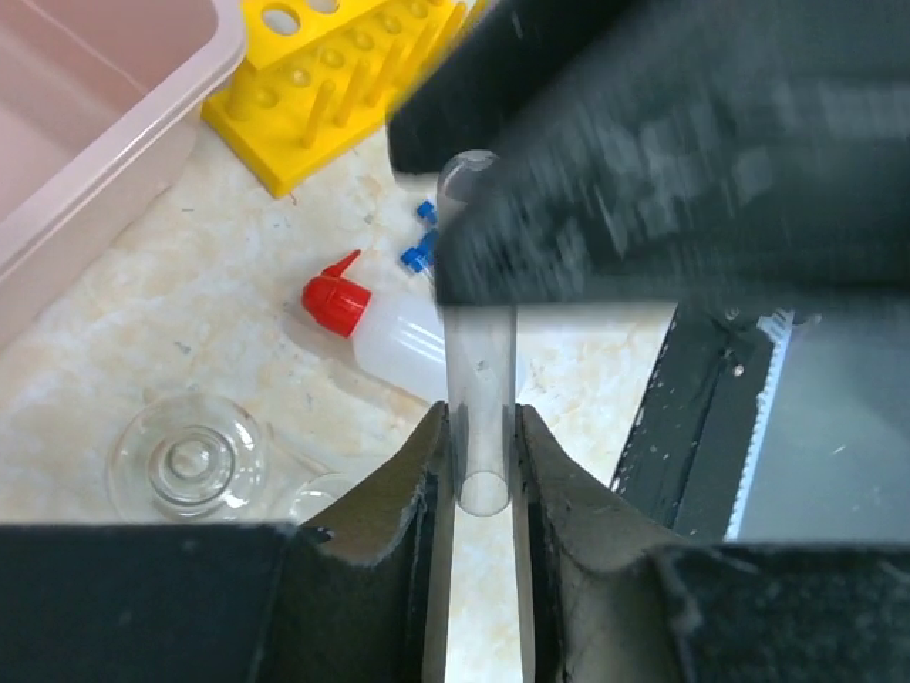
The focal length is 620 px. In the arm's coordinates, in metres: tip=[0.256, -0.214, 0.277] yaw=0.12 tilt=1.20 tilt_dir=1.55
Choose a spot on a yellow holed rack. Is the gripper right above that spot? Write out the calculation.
Yellow holed rack: pixel (333, 63)
Spot straight below the gripper: (483, 421)
Offset right in the picture ~ -0.027 m
Offset up in the picture ~ 0.301 m
Picture right, in the arm's axes = (cos(yaw), sin(yaw)) = (cos(0.12), sin(0.12)) = (0.993, 0.120)
Picture up, in the arm's axes = (-sin(yaw), cos(yaw)) = (-0.120, 0.993)
Move = offset right * picture right + offset up * picture up = -0.027 * (0.993, 0.120) + 0.301 * (-0.120, 0.993) = (-0.063, 0.296) m
New position = tip + move = (0.256, -0.214) + (-0.063, 0.296) = (0.193, 0.082) m
Distance to move = sqrt((-0.063)**2 + 0.296**2) = 0.303 m
Lined up (within 0.02 m)? 0.303 >= 0.02, so no
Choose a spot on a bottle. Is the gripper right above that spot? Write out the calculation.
Bottle: pixel (391, 326)
Spot straight below the gripper: (483, 421)
Offset right in the picture ~ 0.022 m (as if seen from straight overhead; perspective puts the point's pixel left of the landing spot)
Offset up in the picture ~ 0.097 m
Picture right, in the arm's axes = (cos(yaw), sin(yaw)) = (cos(0.12), sin(0.12)) = (0.993, 0.120)
Picture up, in the arm's axes = (-sin(yaw), cos(yaw)) = (-0.120, 0.993)
Move = offset right * picture right + offset up * picture up = 0.022 * (0.993, 0.120) + 0.097 * (-0.120, 0.993) = (0.010, 0.099) m
New position = tip + move = (0.256, -0.214) + (0.010, 0.099) = (0.266, -0.115) m
Distance to move = sqrt(0.010**2 + 0.099**2) = 0.100 m
Lined up (within 0.02 m)? 0.100 >= 0.02, so no
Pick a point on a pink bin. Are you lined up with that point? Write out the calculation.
Pink bin: pixel (40, 93)
Spot straight below the gripper: (483, 421)
Offset right in the picture ~ -0.197 m
Offset up in the picture ~ 0.228 m
Picture right, in the arm's axes = (cos(yaw), sin(yaw)) = (cos(0.12), sin(0.12)) = (0.993, 0.120)
Picture up, in the arm's axes = (-sin(yaw), cos(yaw)) = (-0.120, 0.993)
Move = offset right * picture right + offset up * picture up = -0.197 * (0.993, 0.120) + 0.228 * (-0.120, 0.993) = (-0.223, 0.203) m
New position = tip + move = (0.256, -0.214) + (-0.223, 0.203) = (0.033, -0.011) m
Distance to move = sqrt((-0.223)**2 + 0.203**2) = 0.302 m
Lined up (within 0.02 m)? 0.302 >= 0.02, so no
